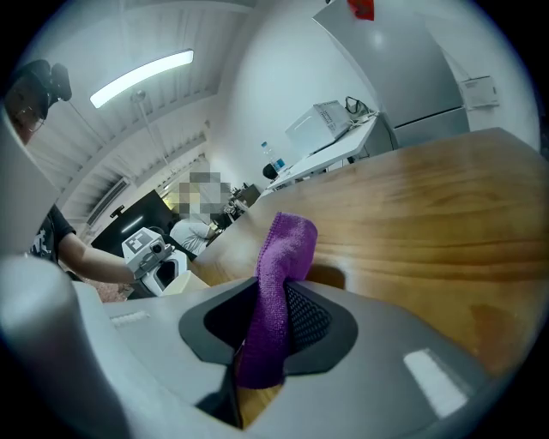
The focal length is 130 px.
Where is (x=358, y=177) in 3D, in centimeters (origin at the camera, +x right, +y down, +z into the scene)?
(19.5, -8.5, 25.4)

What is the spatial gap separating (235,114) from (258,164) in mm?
1126

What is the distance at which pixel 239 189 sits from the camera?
12.992ft

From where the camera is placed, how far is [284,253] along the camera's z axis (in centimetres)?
10.7

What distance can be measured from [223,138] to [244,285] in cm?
361.1

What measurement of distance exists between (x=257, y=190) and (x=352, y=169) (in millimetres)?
3228

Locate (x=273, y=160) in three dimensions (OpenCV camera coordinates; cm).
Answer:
(0.4, -30.2, 67.8)

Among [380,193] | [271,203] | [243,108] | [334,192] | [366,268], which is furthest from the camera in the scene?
[243,108]

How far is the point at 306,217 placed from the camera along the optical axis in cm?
27.2

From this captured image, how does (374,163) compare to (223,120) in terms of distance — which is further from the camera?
(223,120)

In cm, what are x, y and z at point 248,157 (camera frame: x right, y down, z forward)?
(-54.5, -132.2, 275.7)

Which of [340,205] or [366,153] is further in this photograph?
[366,153]

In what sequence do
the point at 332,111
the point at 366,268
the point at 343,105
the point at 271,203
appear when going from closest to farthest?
the point at 366,268 < the point at 271,203 < the point at 332,111 < the point at 343,105

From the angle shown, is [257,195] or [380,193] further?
[257,195]

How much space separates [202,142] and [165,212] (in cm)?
286.1

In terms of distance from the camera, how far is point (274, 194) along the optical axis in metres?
0.65

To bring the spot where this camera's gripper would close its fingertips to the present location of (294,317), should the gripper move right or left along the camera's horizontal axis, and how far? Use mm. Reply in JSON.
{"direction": "right", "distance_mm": 23}

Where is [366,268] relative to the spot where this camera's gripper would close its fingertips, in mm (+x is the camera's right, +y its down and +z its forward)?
(105, 2, 5)

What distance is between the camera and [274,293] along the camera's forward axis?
9.0cm

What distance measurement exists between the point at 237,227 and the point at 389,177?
56.3cm

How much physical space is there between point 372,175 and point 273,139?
7.127ft

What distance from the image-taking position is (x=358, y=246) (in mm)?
138

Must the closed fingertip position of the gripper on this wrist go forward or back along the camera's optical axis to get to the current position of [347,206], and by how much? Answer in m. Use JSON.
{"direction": "forward", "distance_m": 0.103}

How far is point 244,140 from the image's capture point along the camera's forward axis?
2.45 m

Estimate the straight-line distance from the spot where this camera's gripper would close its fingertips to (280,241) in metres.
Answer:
0.03

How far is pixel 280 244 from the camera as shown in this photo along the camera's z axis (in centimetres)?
11.2

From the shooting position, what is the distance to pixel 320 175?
0.43 meters
